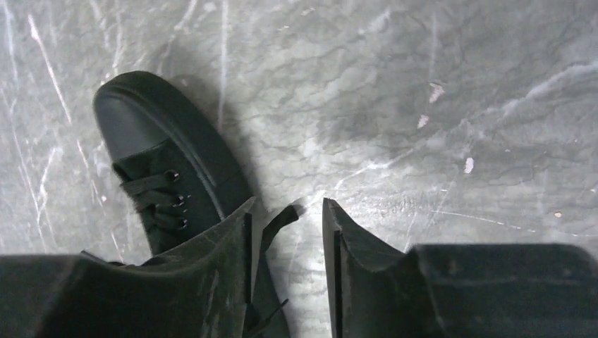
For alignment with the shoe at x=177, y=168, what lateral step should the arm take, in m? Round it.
0.07 m left.
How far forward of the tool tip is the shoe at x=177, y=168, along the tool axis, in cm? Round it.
4 cm.
